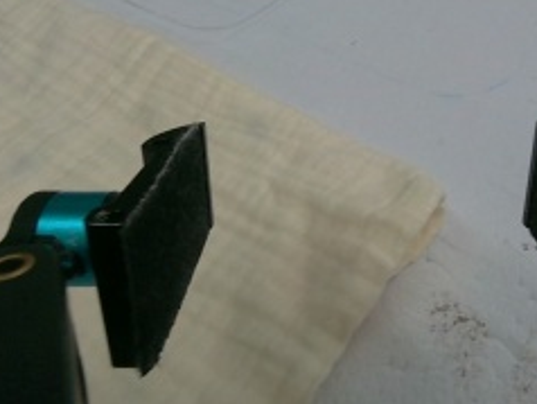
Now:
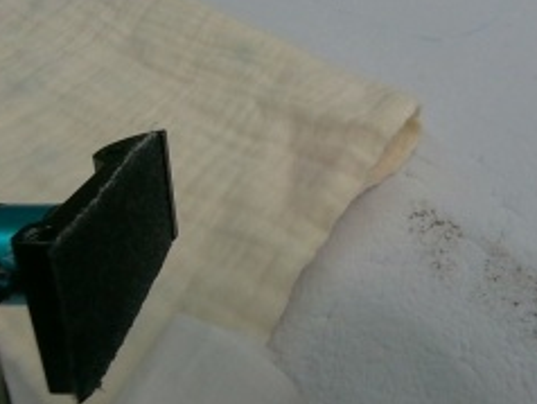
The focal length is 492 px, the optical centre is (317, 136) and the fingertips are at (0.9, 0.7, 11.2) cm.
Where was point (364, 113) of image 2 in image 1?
[385, 205]
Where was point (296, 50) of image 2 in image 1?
[312, 125]
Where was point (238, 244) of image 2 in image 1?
[249, 355]
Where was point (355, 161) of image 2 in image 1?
[373, 255]
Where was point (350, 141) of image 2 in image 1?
[369, 231]
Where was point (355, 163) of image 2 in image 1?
[373, 258]
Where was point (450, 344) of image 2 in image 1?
out of view
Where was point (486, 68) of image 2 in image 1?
[510, 130]
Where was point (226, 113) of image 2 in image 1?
[238, 196]
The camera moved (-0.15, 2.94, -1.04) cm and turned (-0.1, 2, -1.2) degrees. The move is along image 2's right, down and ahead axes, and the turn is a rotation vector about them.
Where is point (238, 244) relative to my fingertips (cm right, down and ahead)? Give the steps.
In image 1: (249, 355)
Lens distortion: small
With the camera's turn undone = (249, 355) rotated by (0.1, -2, 1.2) degrees = (227, 354)
Disparity in y = 354 - 244 = 110 px
Pixels from centre = 354 - 136 = 218 px
Depth = (focal length · move down - pixels from centre · move ahead) / disparity = (492 · 2.94 - 218 · (-1.04)) / 110 = (1446.48 - (-226.72)) / 110 = 1673.2 / 110 = 15.2 cm
Right of the camera = (x - centre x) · depth / focal length = (238 - 317) · 15.2 / 492 = -2.4 cm
Down from the camera = (y - centre y) · depth / focal length = (244 - 136) · 15.2 / 492 = 3.3 cm
Offset = (right, down, depth) - fingertips = (-2.4, 3.3, 15.2) - (0.9, 0.7, 11.2) = (-3.3, 2.6, 4.0) cm
Would closing now pinch that exact spot? no
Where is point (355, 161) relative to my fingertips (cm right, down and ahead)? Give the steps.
In image 1: (373, 255)
Lens distortion: small
With the camera's turn undone = (373, 255) rotated by (0.1, -2, 1.2) degrees = (353, 255)
Disparity in y = 255 - 161 = 94 px
Pixels from centre = 255 - 136 = 119 px
Depth = (focal length · move down - pixels from centre · move ahead) / disparity = (492 · 2.94 - 119 · (-1.04)) / 94 = (1446.48 - (-123.76)) / 94 = 1570.24 / 94 = 16.7 cm
Right of the camera = (x - centre x) · depth / focal length = (355 - 317) · 16.7 / 492 = 1.3 cm
Down from the camera = (y - centre y) · depth / focal length = (161 - 136) · 16.7 / 492 = 0.8 cm
Offset = (right, down, depth) - fingertips = (1.3, 0.8, 16.7) - (0.9, 0.7, 11.2) = (0.4, 0.1, 5.5) cm
Would closing now pinch that exact spot? no
